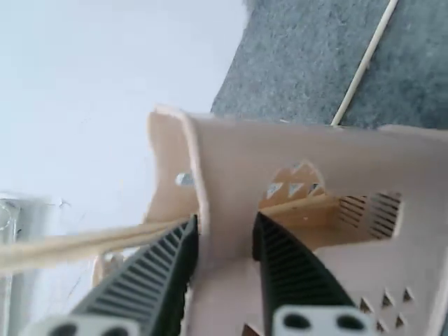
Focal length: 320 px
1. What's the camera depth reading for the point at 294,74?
approximately 0.344 m
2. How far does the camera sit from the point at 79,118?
approximately 0.450 m
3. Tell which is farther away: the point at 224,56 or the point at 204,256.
the point at 224,56
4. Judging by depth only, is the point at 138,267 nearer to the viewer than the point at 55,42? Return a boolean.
true
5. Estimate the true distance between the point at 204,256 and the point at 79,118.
approximately 0.399 m
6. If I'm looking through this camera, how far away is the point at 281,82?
approximately 0.362 m
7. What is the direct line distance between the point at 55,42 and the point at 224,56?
approximately 0.217 m
